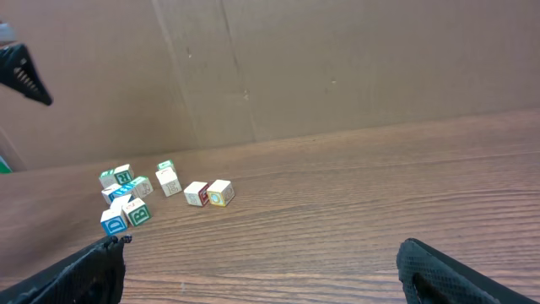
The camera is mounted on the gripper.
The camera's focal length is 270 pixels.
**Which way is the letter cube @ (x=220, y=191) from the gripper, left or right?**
left

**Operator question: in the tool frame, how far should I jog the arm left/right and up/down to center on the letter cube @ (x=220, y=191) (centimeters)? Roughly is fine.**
8 to the left; 17 down

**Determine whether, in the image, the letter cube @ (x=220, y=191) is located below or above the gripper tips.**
above

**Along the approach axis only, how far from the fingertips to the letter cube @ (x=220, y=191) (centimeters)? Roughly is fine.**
29

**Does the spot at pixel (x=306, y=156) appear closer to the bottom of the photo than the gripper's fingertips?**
no

